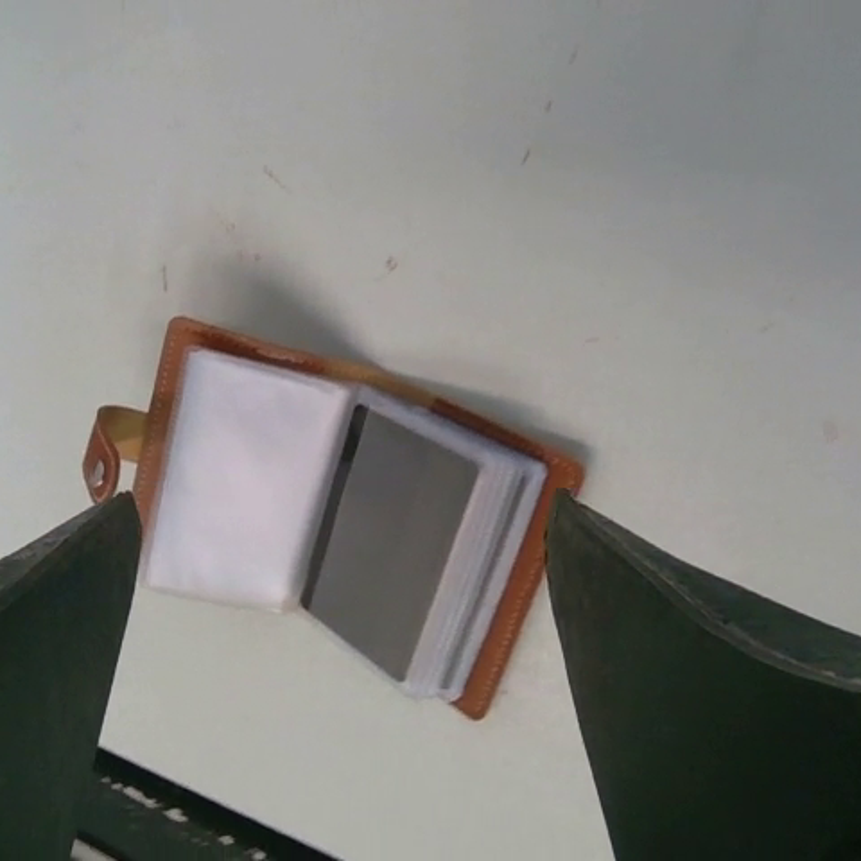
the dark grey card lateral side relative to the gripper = right
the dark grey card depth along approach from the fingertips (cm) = 6.9
